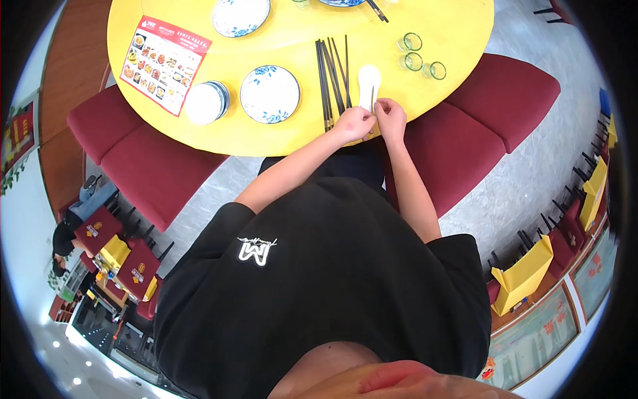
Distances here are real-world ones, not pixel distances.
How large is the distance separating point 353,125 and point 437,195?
27.3 cm

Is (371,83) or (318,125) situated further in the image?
(318,125)

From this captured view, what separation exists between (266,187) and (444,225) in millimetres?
1823

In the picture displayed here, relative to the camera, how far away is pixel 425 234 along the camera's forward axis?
357 millimetres

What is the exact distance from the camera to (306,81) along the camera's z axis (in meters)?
0.492

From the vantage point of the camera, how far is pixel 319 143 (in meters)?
0.395

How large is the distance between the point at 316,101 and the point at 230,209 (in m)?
0.369

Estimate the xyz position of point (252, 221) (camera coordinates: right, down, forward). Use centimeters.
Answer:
(-8.4, 4.0, 28.3)

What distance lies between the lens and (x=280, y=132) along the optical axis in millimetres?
570

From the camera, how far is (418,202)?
1.260 feet

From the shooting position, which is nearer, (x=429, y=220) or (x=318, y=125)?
(x=429, y=220)

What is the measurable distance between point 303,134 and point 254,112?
154mm

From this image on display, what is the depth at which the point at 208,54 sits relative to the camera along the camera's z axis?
0.439 m

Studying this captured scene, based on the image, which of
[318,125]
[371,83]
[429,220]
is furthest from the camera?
[318,125]

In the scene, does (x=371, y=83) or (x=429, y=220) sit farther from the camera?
(x=371, y=83)

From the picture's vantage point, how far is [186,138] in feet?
1.913

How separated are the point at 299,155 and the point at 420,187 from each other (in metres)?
0.265

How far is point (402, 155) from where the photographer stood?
0.425 meters

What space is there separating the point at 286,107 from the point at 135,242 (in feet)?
6.930

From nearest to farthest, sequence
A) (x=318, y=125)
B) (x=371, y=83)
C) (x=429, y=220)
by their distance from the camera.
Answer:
(x=429, y=220), (x=371, y=83), (x=318, y=125)

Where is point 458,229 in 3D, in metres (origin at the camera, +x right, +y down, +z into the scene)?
(1.384, 0.340, 1.540)

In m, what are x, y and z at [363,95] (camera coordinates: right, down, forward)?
(0.141, -0.264, 0.495)

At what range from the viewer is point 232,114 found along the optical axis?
544 mm
